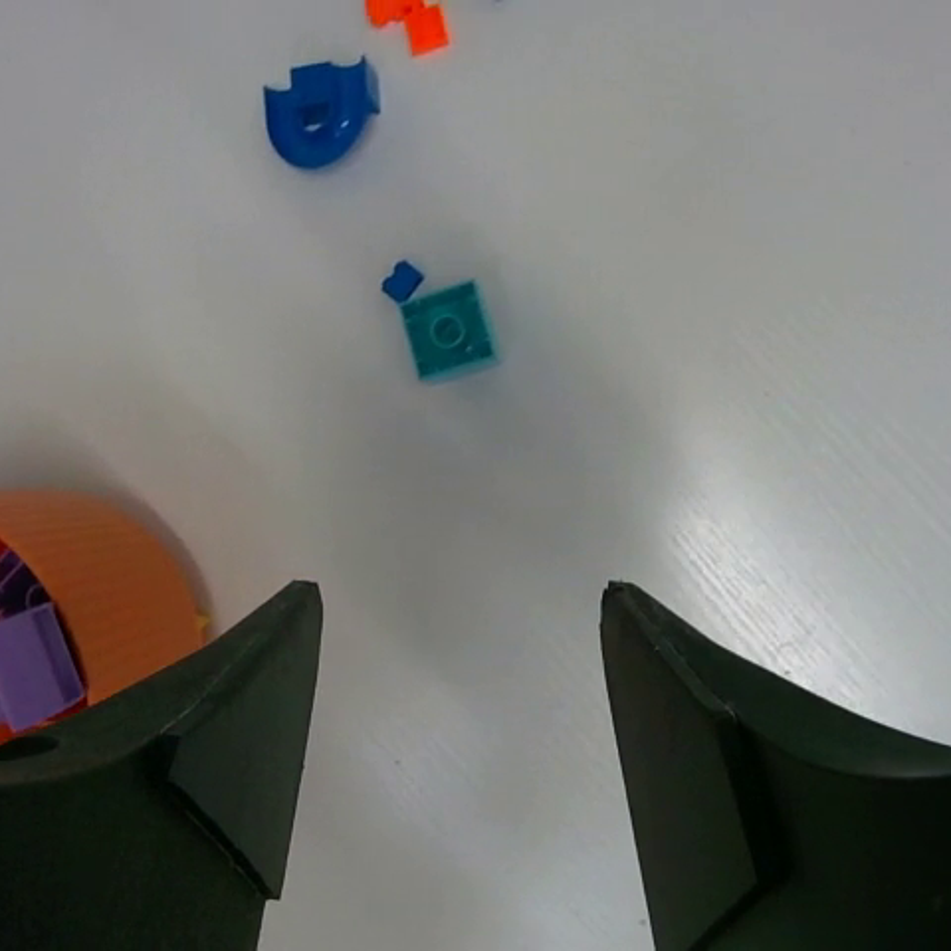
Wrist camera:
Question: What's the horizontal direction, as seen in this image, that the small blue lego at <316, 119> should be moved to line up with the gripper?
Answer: right

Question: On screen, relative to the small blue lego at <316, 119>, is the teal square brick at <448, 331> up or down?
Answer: down

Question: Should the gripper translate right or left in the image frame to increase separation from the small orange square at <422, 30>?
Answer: right

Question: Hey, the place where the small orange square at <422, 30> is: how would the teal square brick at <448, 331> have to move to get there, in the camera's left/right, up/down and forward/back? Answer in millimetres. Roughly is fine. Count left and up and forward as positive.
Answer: 11, 126, 12

